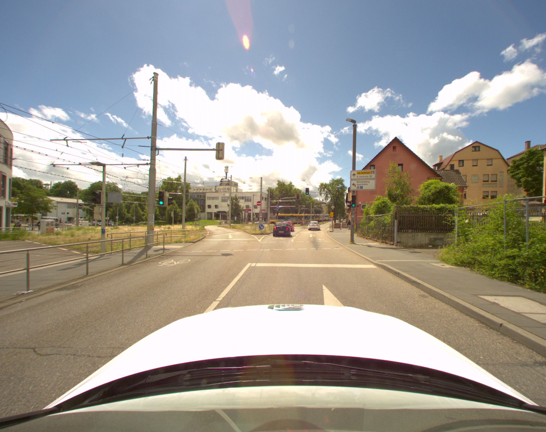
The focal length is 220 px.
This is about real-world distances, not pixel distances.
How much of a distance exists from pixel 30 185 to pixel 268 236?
47.4m

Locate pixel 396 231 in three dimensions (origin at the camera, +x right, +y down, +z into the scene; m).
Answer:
(7.33, 0.89, 12.68)

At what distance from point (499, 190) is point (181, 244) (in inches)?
2130

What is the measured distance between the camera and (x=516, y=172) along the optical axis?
107ft

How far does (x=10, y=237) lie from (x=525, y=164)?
5914cm

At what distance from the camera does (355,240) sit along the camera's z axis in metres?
16.7

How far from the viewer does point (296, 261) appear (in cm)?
833

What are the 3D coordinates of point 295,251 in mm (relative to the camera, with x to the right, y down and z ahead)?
(1167, 1765, 11040)

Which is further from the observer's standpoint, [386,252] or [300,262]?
[386,252]

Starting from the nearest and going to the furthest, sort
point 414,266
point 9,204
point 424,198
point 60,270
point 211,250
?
1. point 414,266
2. point 60,270
3. point 211,250
4. point 424,198
5. point 9,204

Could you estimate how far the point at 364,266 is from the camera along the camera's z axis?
7317mm

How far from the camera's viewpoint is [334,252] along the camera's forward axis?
10.7m

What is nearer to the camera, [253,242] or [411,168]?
[253,242]

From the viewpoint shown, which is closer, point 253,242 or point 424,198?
point 253,242

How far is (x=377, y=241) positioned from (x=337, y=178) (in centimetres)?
4428

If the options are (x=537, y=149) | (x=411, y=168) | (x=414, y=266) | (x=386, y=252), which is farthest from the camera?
(x=537, y=149)

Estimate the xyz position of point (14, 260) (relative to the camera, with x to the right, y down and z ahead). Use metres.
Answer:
(-10.16, 1.75, 9.10)

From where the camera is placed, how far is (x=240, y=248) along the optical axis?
1217 centimetres

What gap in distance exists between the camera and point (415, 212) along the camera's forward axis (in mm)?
12668

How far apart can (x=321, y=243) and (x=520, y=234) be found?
1025cm

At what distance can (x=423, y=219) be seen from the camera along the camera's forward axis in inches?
507

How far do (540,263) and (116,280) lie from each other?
9965mm

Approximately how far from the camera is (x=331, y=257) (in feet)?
30.3
